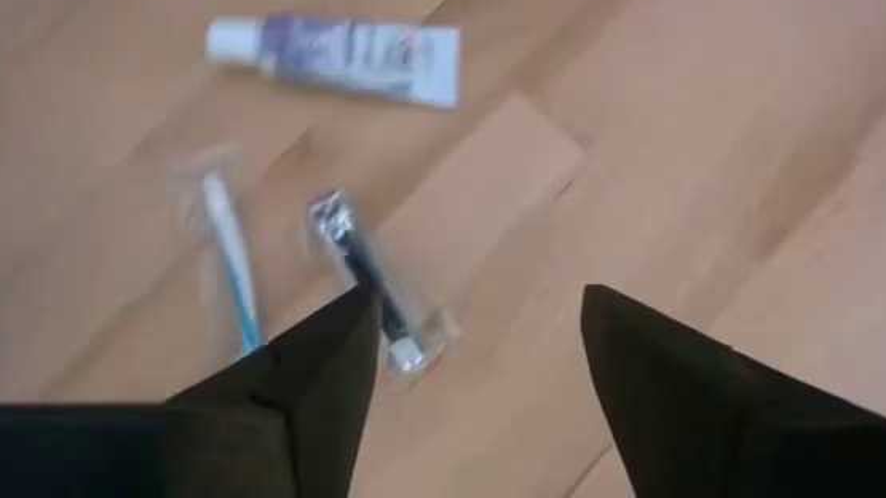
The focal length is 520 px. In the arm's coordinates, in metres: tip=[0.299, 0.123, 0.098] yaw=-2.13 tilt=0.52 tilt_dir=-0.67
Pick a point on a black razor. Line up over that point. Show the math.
Black razor: at (358, 252)
Going straight down, the gripper lands at: (450, 299)
Offset right in the image ≈ -0.038 m
Offset up in the image ≈ 0.020 m
Image right, in the arm's axes = (cos(yaw), sin(yaw)) = (cos(-2.13), sin(-2.13)) = (-0.531, -0.848)
Image up, in the arm's axes = (-sin(yaw), cos(yaw)) = (0.848, -0.531)
Move = offset right × image right + offset up × image up = -0.038 × (-0.531, -0.848) + 0.020 × (0.848, -0.531) = (0.037, 0.022) m
Target = tip + move = (0.299, 0.123) + (0.037, 0.022) = (0.336, 0.145) m
Length of the move = √(0.037² + 0.022²) = 0.043 m
Lined up to begin with (within 0.02 m)? 0.043 ≥ 0.02, so no
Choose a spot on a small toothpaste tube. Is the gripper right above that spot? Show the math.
Small toothpaste tube: at (336, 56)
Going straight down, the gripper lands at: (450, 299)
Offset right in the image ≈ -0.049 m
Offset up in the image ≈ 0.099 m
Image right, in the arm's axes = (cos(yaw), sin(yaw)) = (cos(-2.13), sin(-2.13)) = (-0.531, -0.848)
Image up, in the arm's axes = (-sin(yaw), cos(yaw)) = (0.848, -0.531)
Move = offset right × image right + offset up × image up = -0.049 × (-0.531, -0.848) + 0.099 × (0.848, -0.531) = (0.110, -0.011) m
Target = tip + move = (0.299, 0.123) + (0.110, -0.011) = (0.409, 0.112) m
Length of the move = √(0.110² + (-0.011)²) = 0.111 m
Lined up (within 0.02 m)? 0.111 ≥ 0.02, so no
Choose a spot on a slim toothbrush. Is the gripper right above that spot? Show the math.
Slim toothbrush: at (230, 262)
Going straight down, the gripper lands at: (450, 299)
Offset right in the image ≈ -0.089 m
Offset up in the image ≈ 0.015 m
Image right, in the arm's axes = (cos(yaw), sin(yaw)) = (cos(-2.13), sin(-2.13)) = (-0.531, -0.848)
Image up, in the arm's axes = (-sin(yaw), cos(yaw)) = (0.848, -0.531)
Move = offset right × image right + offset up × image up = -0.089 × (-0.531, -0.848) + 0.015 × (0.848, -0.531) = (0.060, 0.068) m
Target = tip + move = (0.299, 0.123) + (0.060, 0.068) = (0.359, 0.191) m
Length of the move = √(0.060² + 0.068²) = 0.091 m
Lined up (within 0.02 m)? 0.091 ≥ 0.02, so no
